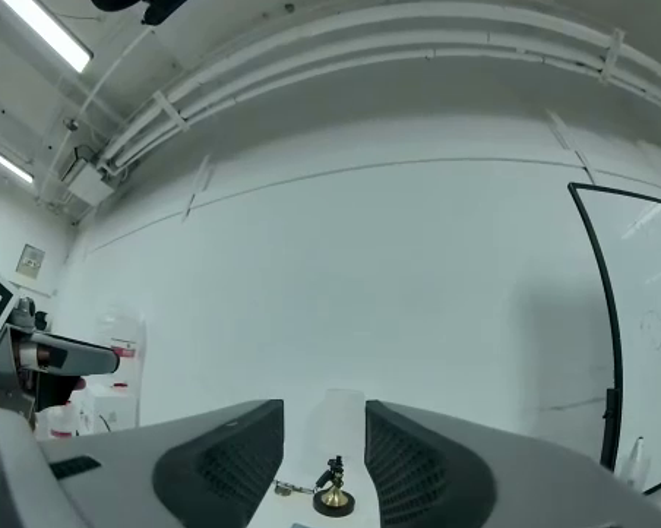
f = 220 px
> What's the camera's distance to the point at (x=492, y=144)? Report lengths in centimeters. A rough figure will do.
I'd estimate 100 centimeters.
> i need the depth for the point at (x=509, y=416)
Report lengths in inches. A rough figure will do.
20 inches from the camera.
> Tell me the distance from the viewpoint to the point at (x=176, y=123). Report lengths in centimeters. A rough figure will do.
I'd say 150 centimeters.
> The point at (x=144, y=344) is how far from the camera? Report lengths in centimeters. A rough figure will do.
112 centimeters or so.
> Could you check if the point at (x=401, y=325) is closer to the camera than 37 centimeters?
no
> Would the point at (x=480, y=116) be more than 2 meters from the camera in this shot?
no
